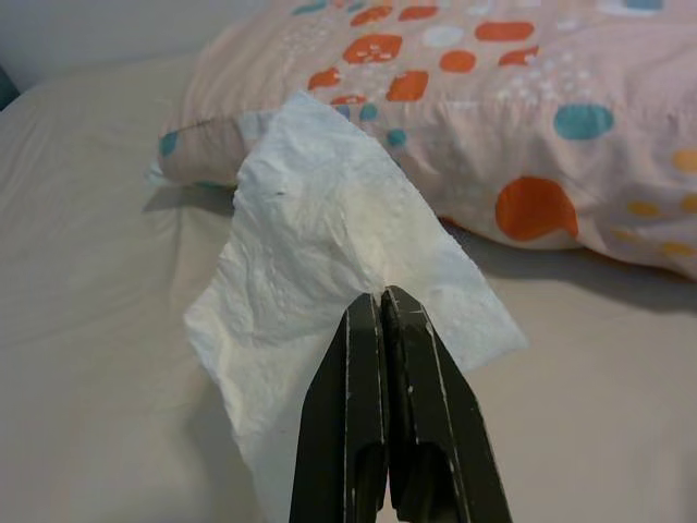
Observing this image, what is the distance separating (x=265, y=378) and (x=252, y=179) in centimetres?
6.8

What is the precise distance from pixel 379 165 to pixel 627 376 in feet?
0.810

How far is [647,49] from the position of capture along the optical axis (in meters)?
0.271

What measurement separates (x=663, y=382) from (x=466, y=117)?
0.214 metres

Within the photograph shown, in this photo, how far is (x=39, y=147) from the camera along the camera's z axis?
658mm

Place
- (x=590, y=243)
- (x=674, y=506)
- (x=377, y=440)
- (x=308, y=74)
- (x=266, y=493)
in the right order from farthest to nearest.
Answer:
(x=308, y=74), (x=590, y=243), (x=674, y=506), (x=266, y=493), (x=377, y=440)

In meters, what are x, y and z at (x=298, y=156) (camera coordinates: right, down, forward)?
(-0.019, -0.036, 0.153)

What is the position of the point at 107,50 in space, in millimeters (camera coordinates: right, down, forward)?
(-460, -393, 817)

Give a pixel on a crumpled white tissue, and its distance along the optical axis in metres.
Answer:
(326, 252), 0.132 metres

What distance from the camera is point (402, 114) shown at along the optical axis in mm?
306

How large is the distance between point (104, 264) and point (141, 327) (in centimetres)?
11.1

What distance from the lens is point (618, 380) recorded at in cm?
28.7

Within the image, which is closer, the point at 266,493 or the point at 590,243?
the point at 266,493

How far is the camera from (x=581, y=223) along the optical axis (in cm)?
28.3

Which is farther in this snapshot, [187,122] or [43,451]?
[187,122]

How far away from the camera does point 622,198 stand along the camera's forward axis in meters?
0.265

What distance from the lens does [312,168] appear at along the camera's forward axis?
0.486ft

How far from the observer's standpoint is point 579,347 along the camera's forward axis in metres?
0.303
